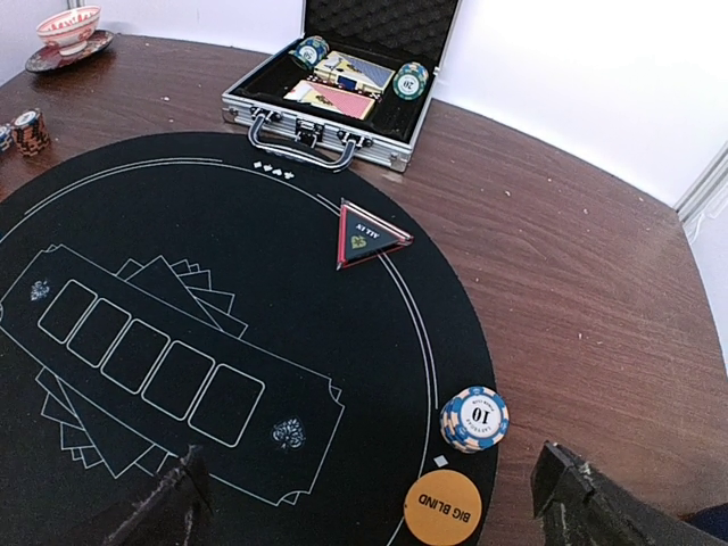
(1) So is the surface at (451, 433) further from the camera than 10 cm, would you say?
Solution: Yes
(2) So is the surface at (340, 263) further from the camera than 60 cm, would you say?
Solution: No
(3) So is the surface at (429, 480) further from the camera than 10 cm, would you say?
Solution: Yes
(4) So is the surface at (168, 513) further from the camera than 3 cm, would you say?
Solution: Yes
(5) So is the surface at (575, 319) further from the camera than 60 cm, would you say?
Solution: No
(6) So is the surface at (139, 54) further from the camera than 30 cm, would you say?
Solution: Yes
